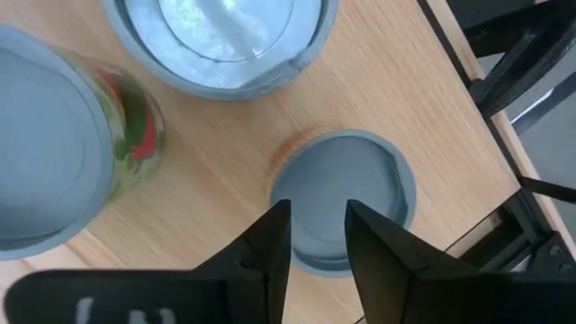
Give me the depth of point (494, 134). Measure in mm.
Looks like 179 millimeters.
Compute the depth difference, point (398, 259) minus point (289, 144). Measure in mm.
-82 millimeters.
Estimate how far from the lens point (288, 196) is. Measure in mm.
Close to 131 millimeters.
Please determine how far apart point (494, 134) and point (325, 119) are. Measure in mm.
About 113 millimeters, straight-line.
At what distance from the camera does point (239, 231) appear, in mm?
The camera is 150 millimeters from point (239, 231).
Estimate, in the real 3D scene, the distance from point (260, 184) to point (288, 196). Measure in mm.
The distance is about 22 millimeters.
